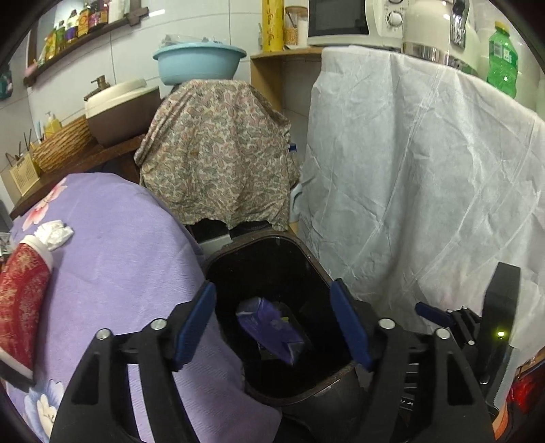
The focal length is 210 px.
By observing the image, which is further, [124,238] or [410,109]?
[410,109]

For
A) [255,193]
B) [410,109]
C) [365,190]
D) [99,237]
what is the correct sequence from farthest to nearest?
[255,193] → [365,190] → [410,109] → [99,237]

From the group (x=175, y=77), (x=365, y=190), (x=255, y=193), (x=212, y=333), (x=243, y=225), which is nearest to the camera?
(x=212, y=333)

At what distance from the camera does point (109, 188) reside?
9.67 inches

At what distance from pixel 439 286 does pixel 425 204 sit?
0.14 metres

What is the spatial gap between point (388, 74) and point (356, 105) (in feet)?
0.34

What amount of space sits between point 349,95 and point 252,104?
351mm

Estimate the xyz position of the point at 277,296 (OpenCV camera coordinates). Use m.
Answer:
(0.010, 0.186, 0.560)

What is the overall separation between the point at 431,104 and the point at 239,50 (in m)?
0.63

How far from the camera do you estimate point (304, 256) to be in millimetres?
385

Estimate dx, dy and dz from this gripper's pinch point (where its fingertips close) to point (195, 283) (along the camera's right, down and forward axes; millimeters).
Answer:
(-69, 14, 42)

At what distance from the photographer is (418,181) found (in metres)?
0.28

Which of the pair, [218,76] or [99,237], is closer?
[99,237]

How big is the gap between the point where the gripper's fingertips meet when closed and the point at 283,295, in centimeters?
44.5

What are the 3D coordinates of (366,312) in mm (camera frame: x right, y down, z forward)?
(41, 37, 80)

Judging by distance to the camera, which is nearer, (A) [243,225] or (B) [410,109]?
(B) [410,109]

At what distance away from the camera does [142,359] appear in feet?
0.16

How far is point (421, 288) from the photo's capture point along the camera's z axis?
0.932 ft

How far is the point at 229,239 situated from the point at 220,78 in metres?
0.67

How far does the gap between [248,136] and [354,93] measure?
398mm

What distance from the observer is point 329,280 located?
345mm

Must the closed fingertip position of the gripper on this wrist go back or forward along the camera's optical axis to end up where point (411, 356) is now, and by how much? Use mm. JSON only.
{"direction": "back", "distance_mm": 74}

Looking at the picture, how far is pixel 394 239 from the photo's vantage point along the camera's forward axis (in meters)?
0.39

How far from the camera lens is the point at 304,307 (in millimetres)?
467

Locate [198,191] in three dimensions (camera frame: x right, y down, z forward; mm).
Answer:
(-268, -134, 706)

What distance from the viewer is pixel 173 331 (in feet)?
0.23

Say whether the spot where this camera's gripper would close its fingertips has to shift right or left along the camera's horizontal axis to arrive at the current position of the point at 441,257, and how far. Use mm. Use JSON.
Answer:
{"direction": "right", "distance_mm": 265}
